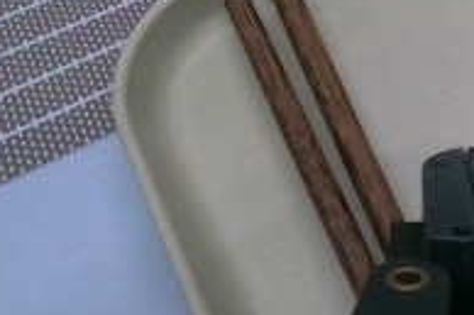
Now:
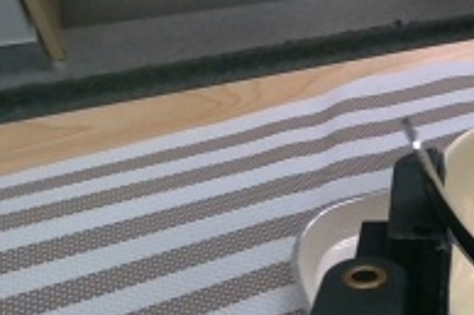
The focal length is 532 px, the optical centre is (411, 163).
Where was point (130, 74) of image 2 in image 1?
out of view
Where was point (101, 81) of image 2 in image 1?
out of view
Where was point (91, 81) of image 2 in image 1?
out of view
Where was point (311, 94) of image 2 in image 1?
out of view
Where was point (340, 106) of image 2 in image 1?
out of view
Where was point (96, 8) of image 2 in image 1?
out of view
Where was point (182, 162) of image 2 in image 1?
out of view
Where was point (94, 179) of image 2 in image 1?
out of view
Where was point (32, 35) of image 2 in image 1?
out of view
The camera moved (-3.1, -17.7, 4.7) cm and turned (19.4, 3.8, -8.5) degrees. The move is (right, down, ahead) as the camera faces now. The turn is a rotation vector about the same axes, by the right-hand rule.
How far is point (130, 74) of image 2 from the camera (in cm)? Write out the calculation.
Match in image 1: out of view, so can't triangulate
Estimated depth ≈ 119.8 cm
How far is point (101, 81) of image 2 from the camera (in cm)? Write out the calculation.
Match in image 1: out of view, so can't triangulate
Estimated depth ≈ 116.9 cm
